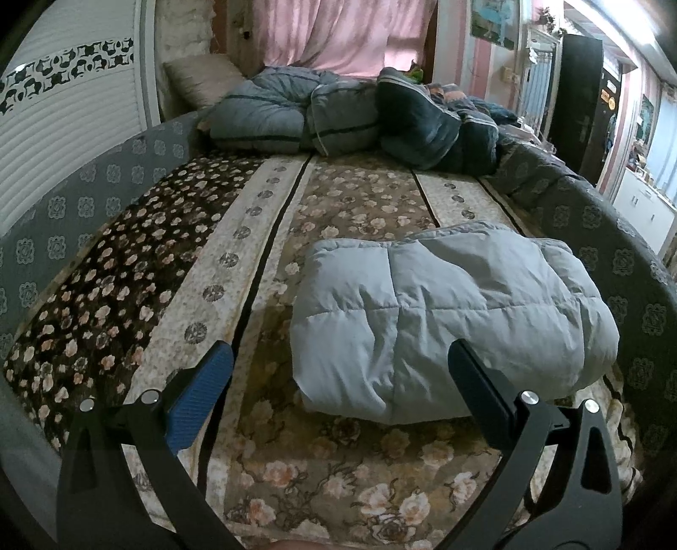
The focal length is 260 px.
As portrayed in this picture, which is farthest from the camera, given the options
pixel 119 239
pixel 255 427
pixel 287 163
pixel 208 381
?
pixel 287 163

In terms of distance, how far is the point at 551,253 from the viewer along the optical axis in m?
0.33

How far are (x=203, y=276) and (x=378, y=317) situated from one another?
367 millimetres

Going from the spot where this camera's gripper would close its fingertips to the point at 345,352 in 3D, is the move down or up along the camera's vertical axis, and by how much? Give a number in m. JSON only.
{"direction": "down", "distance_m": 0.037}

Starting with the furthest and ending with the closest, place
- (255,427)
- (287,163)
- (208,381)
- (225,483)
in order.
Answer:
(287,163), (255,427), (225,483), (208,381)

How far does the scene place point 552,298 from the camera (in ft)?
0.84

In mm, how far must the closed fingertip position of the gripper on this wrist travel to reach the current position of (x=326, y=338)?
108

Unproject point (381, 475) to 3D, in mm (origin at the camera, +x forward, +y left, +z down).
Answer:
(220, -47, 223)

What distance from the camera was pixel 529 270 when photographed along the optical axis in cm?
27.4

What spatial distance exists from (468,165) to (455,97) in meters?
0.52

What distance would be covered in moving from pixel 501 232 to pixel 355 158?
28.15 inches

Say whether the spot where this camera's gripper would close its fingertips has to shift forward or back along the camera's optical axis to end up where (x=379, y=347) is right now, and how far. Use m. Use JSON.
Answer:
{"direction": "forward", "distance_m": 0.103}

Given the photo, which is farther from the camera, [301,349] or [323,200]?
[323,200]

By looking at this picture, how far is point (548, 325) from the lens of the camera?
22.8 cm

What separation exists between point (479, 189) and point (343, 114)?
566 millimetres

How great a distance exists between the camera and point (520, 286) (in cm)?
25.5

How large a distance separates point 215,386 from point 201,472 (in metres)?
0.25

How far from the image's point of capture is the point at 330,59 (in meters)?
1.24

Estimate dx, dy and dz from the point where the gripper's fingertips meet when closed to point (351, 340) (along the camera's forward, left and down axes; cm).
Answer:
(10.3, -1.2, 2.8)

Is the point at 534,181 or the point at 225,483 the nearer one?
the point at 225,483

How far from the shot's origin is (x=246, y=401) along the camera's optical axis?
11.35 inches

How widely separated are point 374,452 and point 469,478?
4.92 inches

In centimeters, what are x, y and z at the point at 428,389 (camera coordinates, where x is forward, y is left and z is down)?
(22.3, -8.7, 11.2)

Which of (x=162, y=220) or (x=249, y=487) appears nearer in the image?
(x=249, y=487)

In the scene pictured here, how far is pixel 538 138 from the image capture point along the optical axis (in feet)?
4.02

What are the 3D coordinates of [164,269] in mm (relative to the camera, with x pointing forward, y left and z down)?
(462, 368, -7)

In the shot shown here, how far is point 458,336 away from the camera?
9.15 inches
